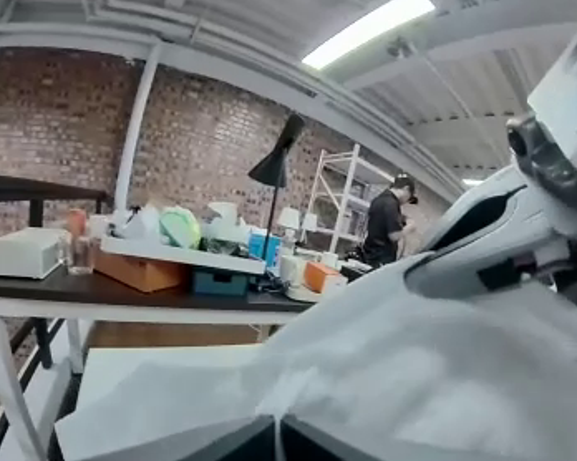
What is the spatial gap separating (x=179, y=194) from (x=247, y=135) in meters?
1.00

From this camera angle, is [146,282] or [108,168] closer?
[146,282]

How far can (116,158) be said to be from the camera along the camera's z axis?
219.0 centimetres

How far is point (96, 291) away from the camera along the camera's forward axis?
17.37 inches

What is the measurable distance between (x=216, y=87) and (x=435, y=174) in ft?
12.61

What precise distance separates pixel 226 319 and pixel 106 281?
0.31m

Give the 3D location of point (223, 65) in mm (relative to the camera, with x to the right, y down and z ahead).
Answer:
(-661, -1814, 2565)

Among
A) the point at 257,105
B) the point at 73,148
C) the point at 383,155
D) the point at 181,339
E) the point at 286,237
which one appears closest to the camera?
the point at 286,237

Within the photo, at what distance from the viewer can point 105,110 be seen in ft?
6.84

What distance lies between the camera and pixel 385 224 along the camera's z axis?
196.0cm

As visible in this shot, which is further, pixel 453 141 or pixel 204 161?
pixel 453 141

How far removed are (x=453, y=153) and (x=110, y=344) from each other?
5.40m

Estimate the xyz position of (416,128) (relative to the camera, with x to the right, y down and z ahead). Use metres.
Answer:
(1.926, -1.607, 3.680)

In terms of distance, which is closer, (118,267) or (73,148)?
(118,267)

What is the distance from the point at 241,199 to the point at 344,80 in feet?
5.72

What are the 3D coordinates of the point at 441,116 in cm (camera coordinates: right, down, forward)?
(211.0, -166.3, 327.0)

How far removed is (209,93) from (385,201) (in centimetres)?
207.8

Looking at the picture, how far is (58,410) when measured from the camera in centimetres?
64.9

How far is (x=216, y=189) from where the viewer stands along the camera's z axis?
270.0 centimetres

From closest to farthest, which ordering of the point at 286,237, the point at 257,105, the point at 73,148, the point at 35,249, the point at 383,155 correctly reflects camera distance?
the point at 35,249, the point at 286,237, the point at 73,148, the point at 257,105, the point at 383,155

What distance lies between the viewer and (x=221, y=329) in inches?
75.93

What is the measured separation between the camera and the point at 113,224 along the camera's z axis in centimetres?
49.9

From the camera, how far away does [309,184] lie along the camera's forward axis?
10.734ft
